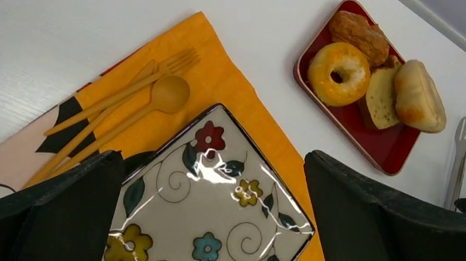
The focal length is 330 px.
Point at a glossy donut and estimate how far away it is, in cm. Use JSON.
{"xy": [338, 73], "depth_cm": 45.5}
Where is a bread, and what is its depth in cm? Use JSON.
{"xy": [420, 107], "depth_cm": 44.1}
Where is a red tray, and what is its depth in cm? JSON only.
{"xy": [388, 146], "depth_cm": 50.2}
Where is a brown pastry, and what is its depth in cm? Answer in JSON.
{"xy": [349, 27], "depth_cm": 46.1}
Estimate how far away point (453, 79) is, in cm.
59.5
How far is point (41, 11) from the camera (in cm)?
33.0
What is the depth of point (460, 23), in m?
0.60
